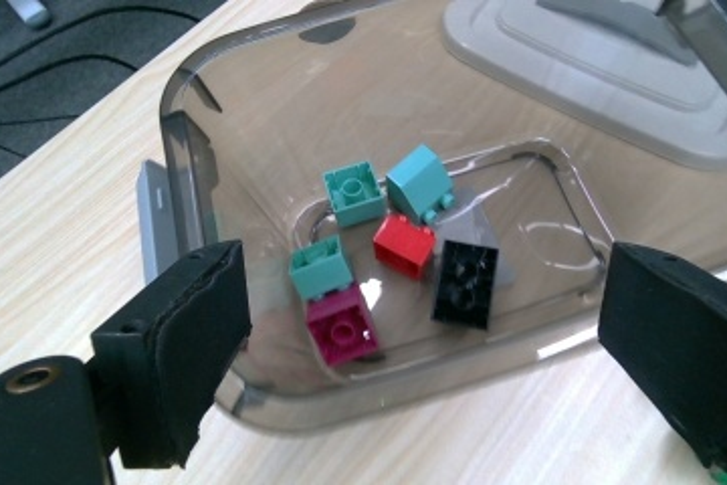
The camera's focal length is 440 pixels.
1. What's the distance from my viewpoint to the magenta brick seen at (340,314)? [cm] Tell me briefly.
The depth of the magenta brick seen at (340,314) is 24.3 centimetres.
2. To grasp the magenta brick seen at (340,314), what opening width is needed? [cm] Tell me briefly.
The width across the magenta brick seen at (340,314) works out to 3.5 centimetres.
